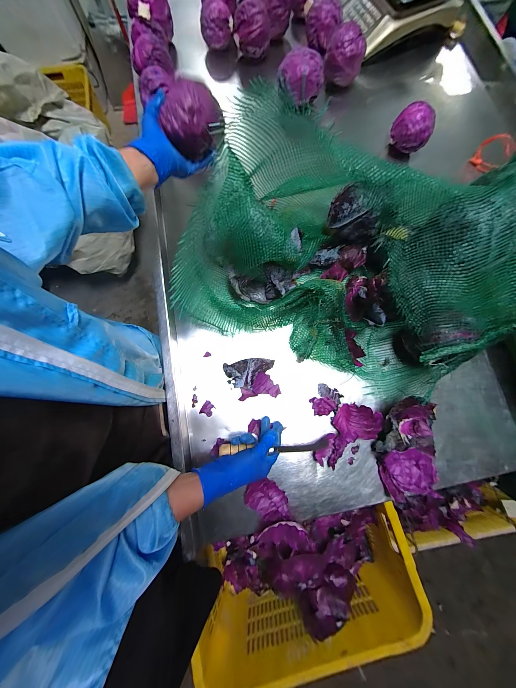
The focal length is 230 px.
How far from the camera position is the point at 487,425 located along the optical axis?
482 mm

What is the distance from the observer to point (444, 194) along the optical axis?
0.38 m

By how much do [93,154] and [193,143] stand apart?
0.18 m

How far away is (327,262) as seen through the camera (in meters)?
0.51

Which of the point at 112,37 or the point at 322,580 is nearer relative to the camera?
the point at 322,580

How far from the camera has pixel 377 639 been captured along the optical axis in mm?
573

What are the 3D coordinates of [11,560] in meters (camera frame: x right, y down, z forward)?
(-0.174, 0.154, 0.162)

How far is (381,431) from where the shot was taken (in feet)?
1.45

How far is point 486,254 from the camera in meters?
0.37

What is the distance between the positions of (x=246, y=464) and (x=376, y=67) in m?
1.22

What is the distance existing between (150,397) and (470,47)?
4.631 feet

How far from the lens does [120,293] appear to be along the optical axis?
1.37 m

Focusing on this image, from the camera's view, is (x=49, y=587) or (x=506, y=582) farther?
(x=506, y=582)

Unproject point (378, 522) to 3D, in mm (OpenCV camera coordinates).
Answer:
(357, 530, 678)

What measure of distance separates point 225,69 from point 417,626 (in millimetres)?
1682

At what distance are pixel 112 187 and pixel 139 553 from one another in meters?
0.50

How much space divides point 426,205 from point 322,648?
1.07 m

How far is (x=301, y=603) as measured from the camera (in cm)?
58.9

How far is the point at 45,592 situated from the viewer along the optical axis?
0.19m

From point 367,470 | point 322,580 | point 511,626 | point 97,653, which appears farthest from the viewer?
point 511,626

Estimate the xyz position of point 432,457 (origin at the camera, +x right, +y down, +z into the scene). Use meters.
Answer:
(0.333, 0.216, 0.436)

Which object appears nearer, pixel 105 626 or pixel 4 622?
pixel 4 622

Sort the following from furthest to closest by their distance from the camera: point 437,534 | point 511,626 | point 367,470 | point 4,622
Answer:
point 511,626 > point 437,534 > point 367,470 > point 4,622
